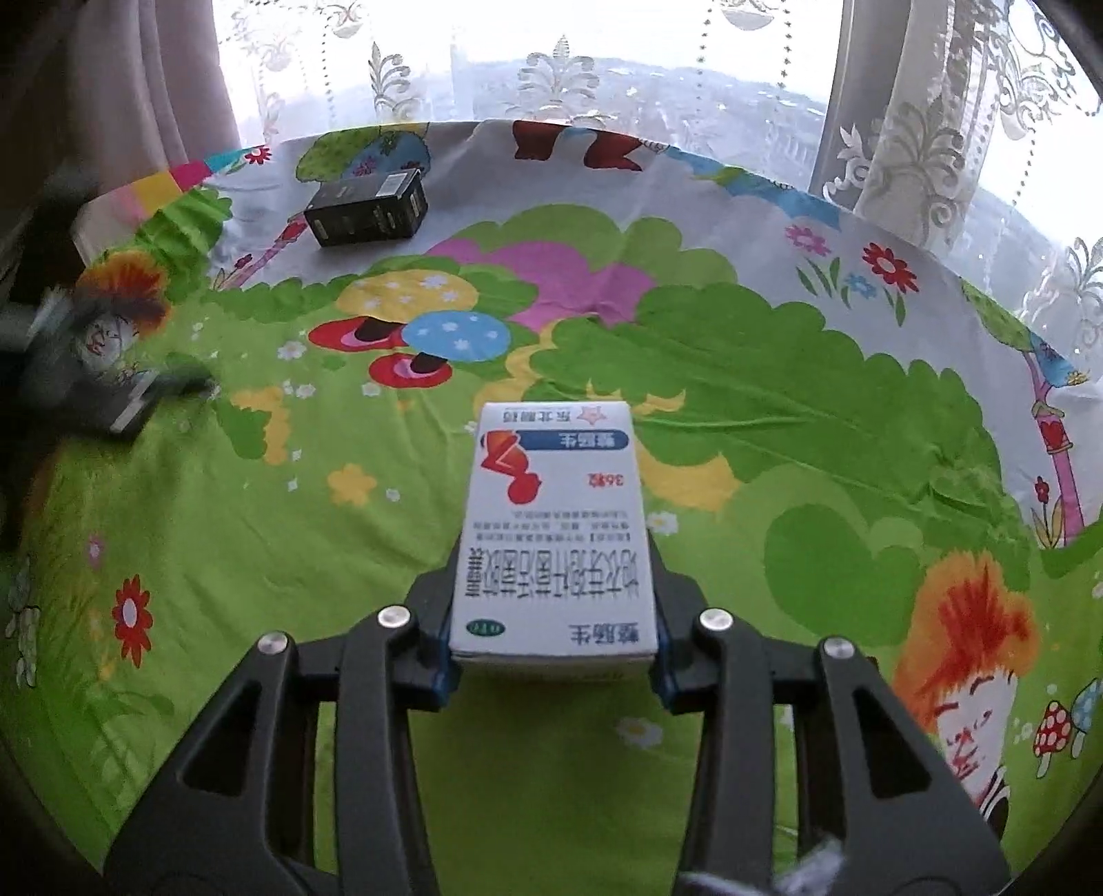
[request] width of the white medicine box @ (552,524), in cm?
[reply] Something like 4.2 cm.
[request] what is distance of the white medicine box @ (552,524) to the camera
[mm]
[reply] 94 mm, roughly.
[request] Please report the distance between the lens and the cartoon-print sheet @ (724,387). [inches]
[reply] 6.7 in.
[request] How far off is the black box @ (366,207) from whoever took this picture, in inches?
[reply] Looks like 9.5 in.
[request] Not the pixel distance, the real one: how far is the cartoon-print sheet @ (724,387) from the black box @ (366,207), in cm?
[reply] Just about 25.2 cm.
